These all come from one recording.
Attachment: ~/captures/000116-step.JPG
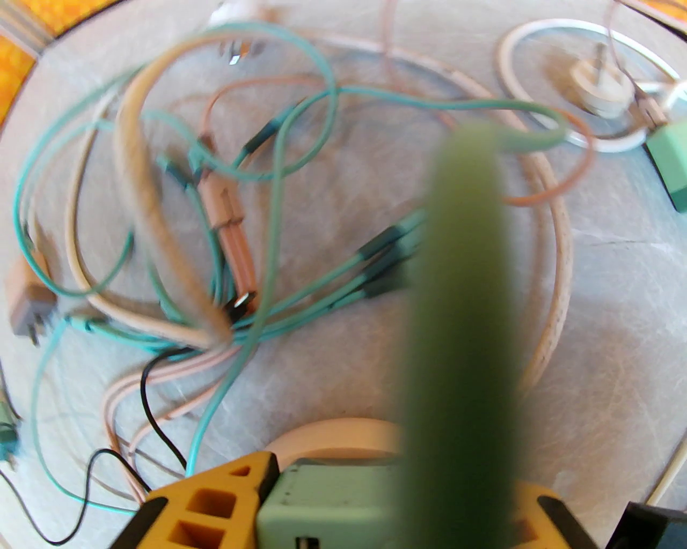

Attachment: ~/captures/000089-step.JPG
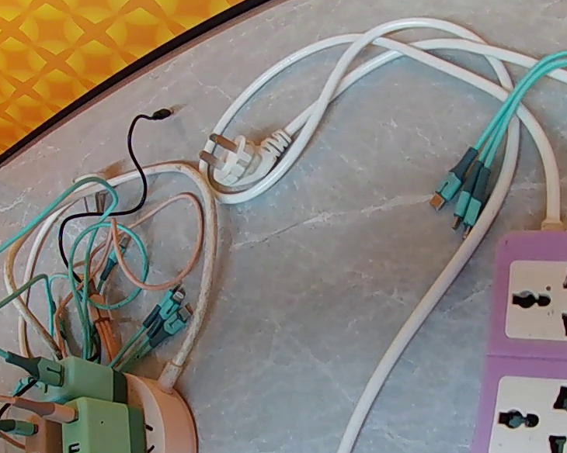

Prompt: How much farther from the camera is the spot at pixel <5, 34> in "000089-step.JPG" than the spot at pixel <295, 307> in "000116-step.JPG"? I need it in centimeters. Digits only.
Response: 36.1

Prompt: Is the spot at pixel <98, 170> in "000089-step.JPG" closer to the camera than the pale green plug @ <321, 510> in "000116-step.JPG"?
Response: no

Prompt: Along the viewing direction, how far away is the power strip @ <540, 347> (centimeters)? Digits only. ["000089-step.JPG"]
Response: 18.4

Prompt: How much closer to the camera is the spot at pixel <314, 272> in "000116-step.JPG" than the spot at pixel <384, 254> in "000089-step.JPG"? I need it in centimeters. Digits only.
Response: 13.0

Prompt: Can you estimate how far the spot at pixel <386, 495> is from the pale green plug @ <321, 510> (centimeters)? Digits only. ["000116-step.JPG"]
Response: 1.6

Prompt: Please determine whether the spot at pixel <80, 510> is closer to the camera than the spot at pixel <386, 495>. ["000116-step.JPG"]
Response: no

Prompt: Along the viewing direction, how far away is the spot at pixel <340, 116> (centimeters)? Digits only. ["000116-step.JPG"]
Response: 15.8

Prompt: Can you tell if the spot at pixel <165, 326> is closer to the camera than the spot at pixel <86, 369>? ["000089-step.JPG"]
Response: no

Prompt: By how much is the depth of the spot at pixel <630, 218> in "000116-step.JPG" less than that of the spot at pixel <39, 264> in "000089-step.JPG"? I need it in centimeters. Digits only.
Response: 36.8

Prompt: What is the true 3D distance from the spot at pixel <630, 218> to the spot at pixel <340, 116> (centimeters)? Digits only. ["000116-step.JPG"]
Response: 15.3

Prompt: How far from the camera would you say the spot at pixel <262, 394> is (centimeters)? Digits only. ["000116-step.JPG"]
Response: 14.8

